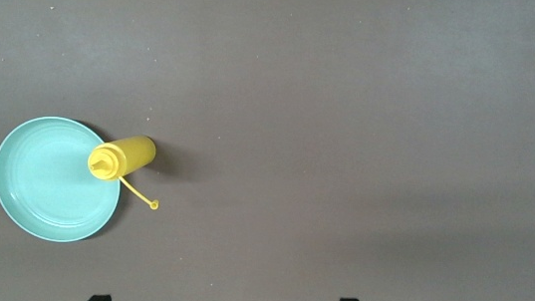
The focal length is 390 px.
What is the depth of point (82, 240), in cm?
63.7
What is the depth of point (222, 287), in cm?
64.5
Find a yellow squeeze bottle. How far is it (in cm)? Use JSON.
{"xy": [114, 159], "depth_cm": 45.7}
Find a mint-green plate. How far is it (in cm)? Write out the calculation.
Location: (49, 193)
Edges: (31, 121), (78, 239)
Apparent size = sqrt((78 - 31)^2 + (239 - 121)^2) = 127 px
Actual size ≈ 19.8 cm
Distance from the camera = focal length * actual size / apparent size = 390 * 19.8 / 127 = 60.8 cm
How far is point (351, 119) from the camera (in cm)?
59.5
